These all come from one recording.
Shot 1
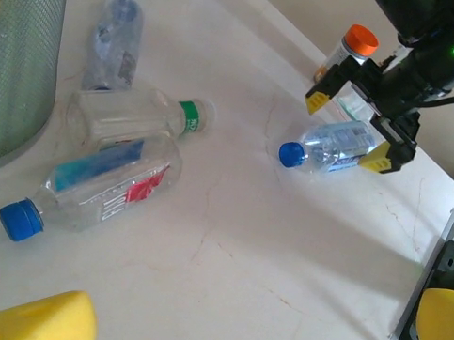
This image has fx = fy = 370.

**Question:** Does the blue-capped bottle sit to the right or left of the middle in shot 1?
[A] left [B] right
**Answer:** [A]

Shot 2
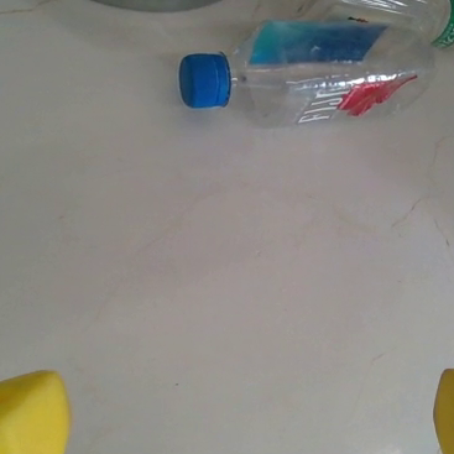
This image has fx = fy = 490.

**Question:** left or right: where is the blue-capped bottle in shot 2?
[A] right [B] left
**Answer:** [A]

